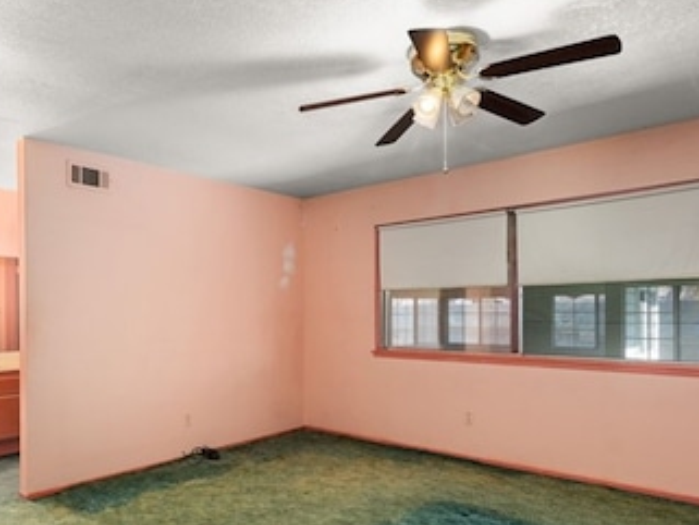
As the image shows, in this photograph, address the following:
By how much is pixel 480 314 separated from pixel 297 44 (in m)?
3.32

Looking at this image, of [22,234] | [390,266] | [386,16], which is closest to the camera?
[386,16]

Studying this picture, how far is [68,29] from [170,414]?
3.28 m

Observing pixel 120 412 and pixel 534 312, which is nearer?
pixel 120 412

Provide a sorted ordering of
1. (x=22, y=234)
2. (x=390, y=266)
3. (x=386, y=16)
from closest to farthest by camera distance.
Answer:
(x=386, y=16), (x=22, y=234), (x=390, y=266)

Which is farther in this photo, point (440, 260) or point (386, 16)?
point (440, 260)

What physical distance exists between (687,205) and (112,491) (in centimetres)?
467

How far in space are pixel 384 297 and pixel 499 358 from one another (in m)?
1.33

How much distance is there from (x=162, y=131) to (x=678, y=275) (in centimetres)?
385

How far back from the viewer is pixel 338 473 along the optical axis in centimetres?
427

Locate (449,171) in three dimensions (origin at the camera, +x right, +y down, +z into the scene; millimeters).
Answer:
(841, -790, 5296)

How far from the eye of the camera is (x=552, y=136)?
176 inches

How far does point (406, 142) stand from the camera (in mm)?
4347

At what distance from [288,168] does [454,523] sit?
10.4 ft

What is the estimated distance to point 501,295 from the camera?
200 inches

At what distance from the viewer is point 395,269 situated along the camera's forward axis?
5.62 meters

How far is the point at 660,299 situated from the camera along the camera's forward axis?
4462 mm

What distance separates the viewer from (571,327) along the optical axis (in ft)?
16.0

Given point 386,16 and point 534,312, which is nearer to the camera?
point 386,16

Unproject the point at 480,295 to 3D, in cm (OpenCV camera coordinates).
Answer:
(114, 36, 525)

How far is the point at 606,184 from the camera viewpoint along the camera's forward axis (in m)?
4.59

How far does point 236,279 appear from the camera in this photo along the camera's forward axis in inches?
209

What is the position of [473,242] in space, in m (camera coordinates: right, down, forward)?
(1.06, -0.13, 5.23)
